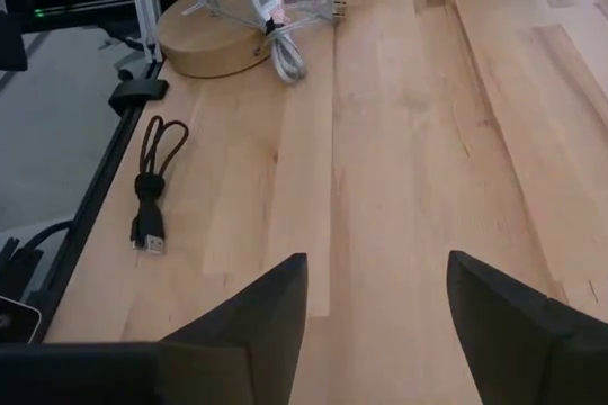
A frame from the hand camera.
Operator: Let me know the depth of the wooden disc seen at (232, 45). No need to be exact. Tell me briefly.
Robot: The depth is 14 inches.
Operator: How far is the wooden disc seen at (232, 45) displaced sideways from the gripper fingers? No need to be exact. Tell me briefly.
Robot: Roughly 5 inches left for the wooden disc seen at (232, 45).
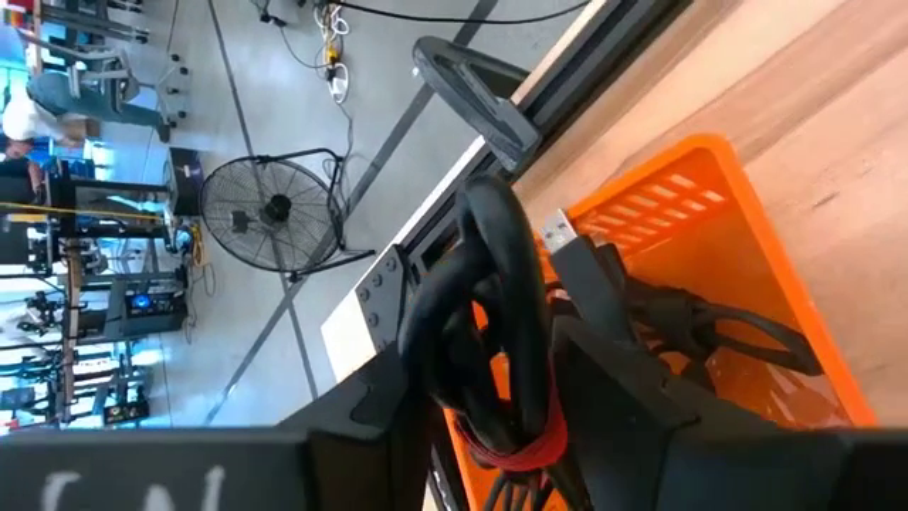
Operator: Let me know the depth of the orange basket seen at (738, 242). No need to be exact. Tell me briefly.
Robot: The depth is 7 inches.
Operator: How far is the orange basket seen at (738, 242) displaced sideways from the gripper fingers? No need to be exact. Tell me briefly.
Robot: Roughly 4 inches right for the orange basket seen at (738, 242).
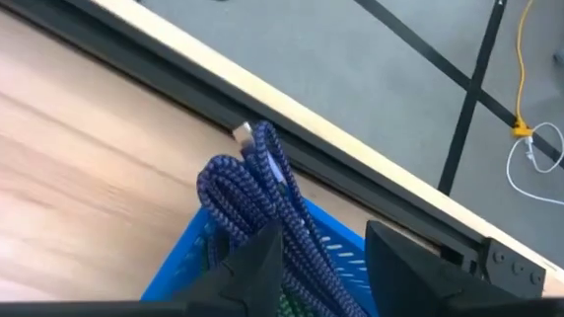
Operator: Let me know the depth of the blue bin seen at (180, 267). No need to be exact. Tell me briefly.
Robot: The depth is 5 inches.
Operator: How far is the blue bin seen at (180, 267) displaced sideways from the gripper fingers? No need to be exact. Tell me briefly.
Robot: Roughly 2 inches left for the blue bin seen at (180, 267).
